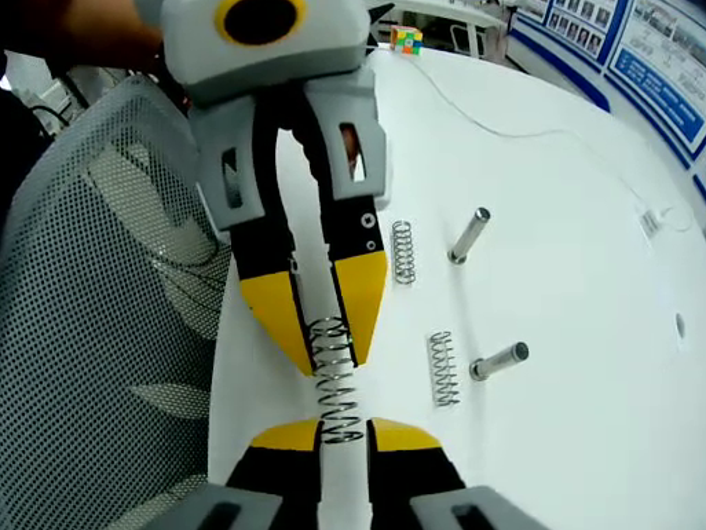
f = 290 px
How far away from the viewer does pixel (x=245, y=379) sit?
7.0 in
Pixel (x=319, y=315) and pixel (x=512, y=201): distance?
9.2 in
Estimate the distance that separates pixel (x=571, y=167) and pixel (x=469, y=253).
11.4 in
